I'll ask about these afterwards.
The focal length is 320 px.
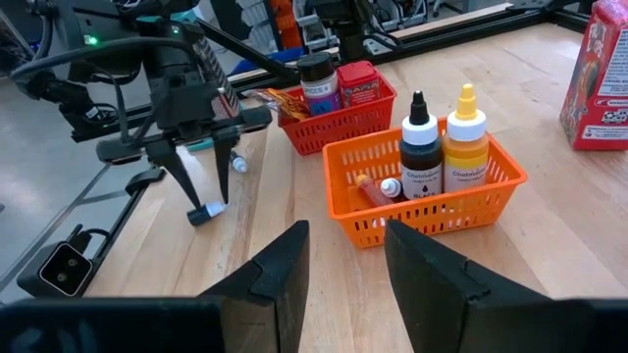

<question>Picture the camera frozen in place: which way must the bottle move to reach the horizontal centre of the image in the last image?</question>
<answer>right</answer>
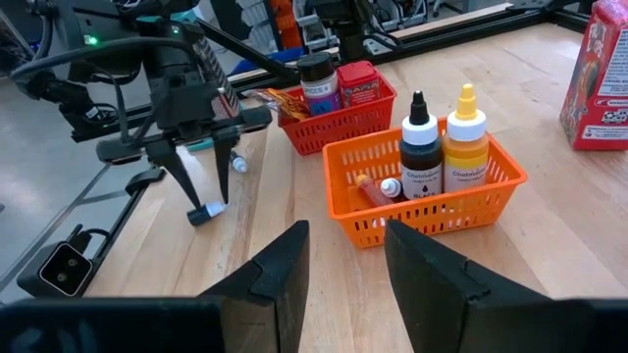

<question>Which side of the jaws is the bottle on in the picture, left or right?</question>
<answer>left</answer>
